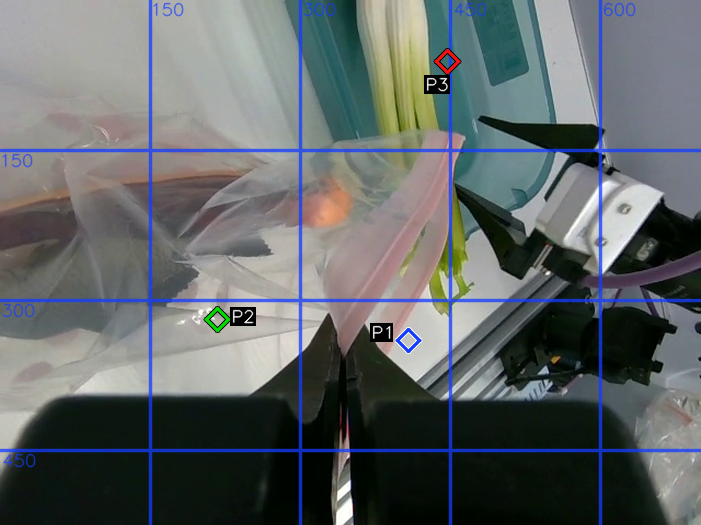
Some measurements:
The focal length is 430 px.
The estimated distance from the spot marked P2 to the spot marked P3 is 37.2 cm.
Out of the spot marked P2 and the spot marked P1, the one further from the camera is the spot marked P1.
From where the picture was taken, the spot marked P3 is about 47.7 cm away.
